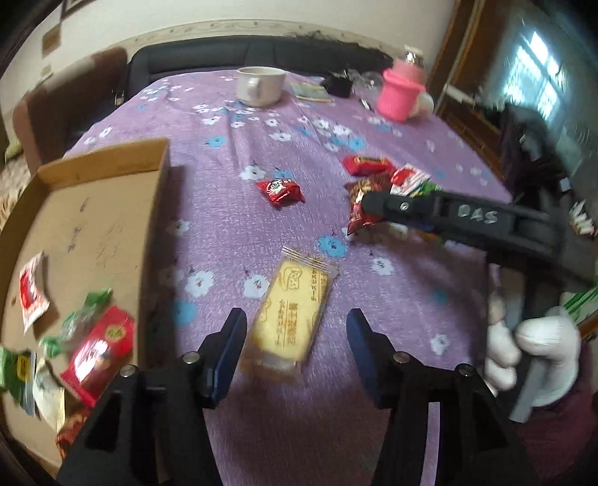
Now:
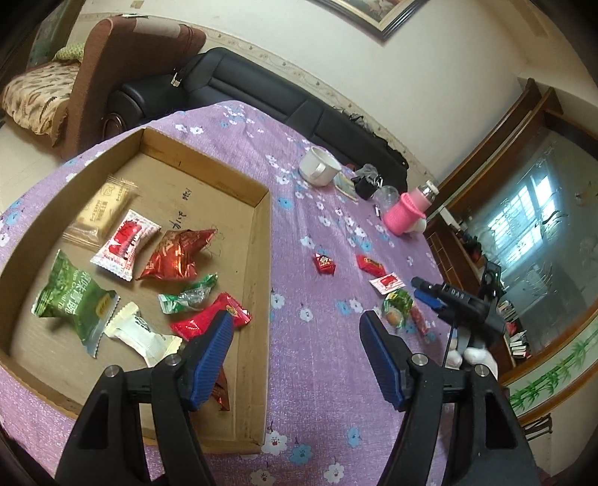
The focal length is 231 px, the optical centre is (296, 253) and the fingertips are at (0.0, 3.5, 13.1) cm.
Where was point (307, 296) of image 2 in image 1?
[256, 254]
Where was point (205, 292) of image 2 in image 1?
[80, 320]
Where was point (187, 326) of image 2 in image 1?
[70, 371]
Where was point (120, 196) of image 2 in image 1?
[25, 250]
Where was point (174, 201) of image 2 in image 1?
[71, 220]
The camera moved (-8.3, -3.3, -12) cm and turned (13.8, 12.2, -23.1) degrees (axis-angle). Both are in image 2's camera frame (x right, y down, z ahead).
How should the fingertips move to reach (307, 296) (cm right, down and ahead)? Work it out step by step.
In image 1: (256, 254)
Lens distortion: small
With the camera's turn undone = (256, 254) rotated by (-13.8, -12.2, 23.1) degrees = (194, 283)
Shift in x = 194 - 307 = -113 px
Pixels from centre = 194 - 296 = -102 px
Depth = (focal length * move right - pixels from centre * move ahead) / shift = (231 * (-8.3) - (-102) * (-12)) / (-113) = (-1917.3 - 1224) / (-113) = -3141.3 / (-113) = 27.8 cm
Right of the camera = (x - centre x) * depth / focal length = (307 - 296) * 27.8 / 231 = 1.3 cm
Down from the camera = (y - centre y) * depth / focal length = (296 - 253) * 27.8 / 231 = 5.2 cm
Offset = (right, down, depth) - fingertips = (1.3, 5.2, 27.8) - (0.0, 3.5, 13.1) = (1.3, 1.7, 14.7) cm
If I closed now, would that point be between the fingertips? no
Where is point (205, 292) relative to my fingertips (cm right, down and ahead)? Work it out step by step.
In image 1: (80, 320)
Lens distortion: too large to triangulate
Estimated depth: about 17.5 cm
Right of the camera: about -7.4 cm
Down from the camera: about 3.2 cm
Offset = (right, down, depth) - fingertips = (-7.4, 3.2, 17.5) - (0.0, 3.5, 13.1) = (-7.4, -0.3, 4.4) cm
If I closed now, would that point be between the fingertips? no
